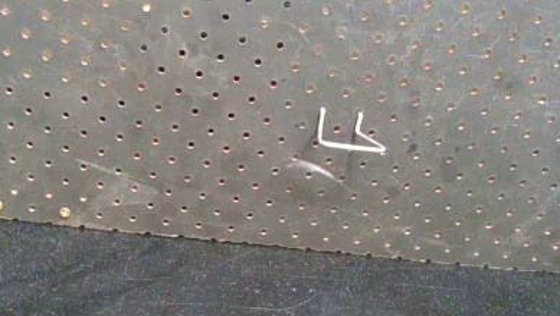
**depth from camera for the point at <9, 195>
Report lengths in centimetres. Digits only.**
33.5

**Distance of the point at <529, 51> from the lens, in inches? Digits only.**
13.9

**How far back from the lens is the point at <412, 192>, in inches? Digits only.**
15.2

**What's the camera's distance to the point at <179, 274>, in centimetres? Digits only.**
33.5

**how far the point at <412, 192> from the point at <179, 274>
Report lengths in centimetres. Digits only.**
19.4

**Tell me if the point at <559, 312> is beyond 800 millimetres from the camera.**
no

